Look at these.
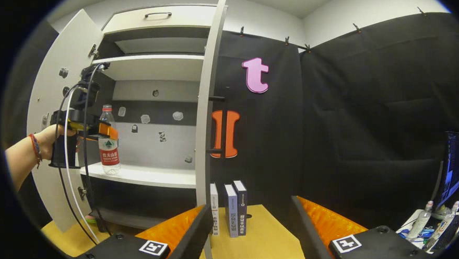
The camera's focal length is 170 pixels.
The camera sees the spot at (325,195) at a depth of 93.1 centimeters.
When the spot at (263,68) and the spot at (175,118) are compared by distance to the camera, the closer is the spot at (175,118).
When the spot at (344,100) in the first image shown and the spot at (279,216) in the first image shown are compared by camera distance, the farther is the spot at (279,216) in the first image shown.
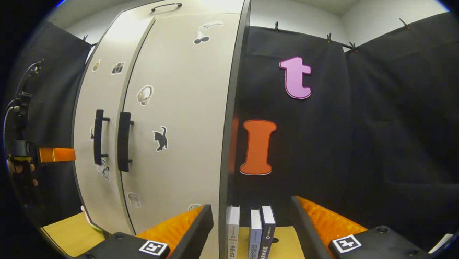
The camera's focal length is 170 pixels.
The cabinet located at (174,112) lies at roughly 36.3 centimeters from the camera.
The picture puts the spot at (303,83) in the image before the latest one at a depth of 118.6 centimeters.
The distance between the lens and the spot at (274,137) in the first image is 110.1 centimeters.
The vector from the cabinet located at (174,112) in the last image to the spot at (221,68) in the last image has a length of 15.6 centimeters.
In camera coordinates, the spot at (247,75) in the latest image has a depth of 88.8 centimeters.
